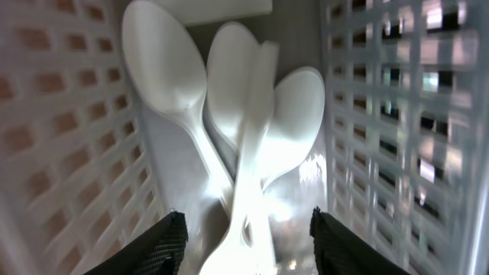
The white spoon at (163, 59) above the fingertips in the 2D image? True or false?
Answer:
true
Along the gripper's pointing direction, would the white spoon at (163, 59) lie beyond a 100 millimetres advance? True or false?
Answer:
false
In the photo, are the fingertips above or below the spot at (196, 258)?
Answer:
above
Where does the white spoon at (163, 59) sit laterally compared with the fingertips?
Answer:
left by 43 millimetres
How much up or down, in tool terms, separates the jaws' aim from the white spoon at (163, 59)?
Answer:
up by 52 millimetres
